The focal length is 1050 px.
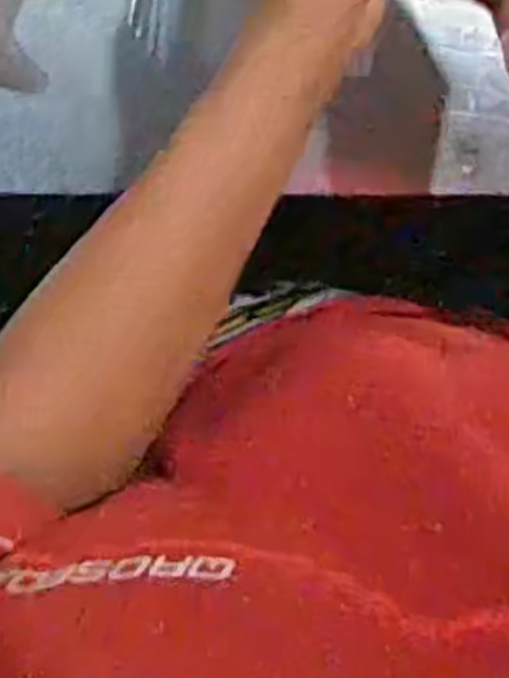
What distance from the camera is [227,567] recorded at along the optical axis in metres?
0.32

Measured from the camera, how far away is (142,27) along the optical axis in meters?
0.63

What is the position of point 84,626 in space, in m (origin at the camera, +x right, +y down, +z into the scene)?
(-0.047, 0.076, 0.297)

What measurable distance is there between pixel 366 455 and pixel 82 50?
1.117 ft

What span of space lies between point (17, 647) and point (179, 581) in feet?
0.16

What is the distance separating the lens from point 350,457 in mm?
445

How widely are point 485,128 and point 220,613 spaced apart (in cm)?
43.2

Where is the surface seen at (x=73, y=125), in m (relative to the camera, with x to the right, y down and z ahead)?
(-0.116, -0.136, 0.656)

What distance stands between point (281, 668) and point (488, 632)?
0.06 m

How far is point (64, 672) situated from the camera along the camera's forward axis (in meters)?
0.28

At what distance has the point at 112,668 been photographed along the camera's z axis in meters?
0.28

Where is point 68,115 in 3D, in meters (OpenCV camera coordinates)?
(-0.120, -0.143, 0.655)

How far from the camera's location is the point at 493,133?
0.65 metres

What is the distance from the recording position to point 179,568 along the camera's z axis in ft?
1.05

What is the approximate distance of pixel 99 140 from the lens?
2.149 ft

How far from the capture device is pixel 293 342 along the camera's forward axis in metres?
0.53
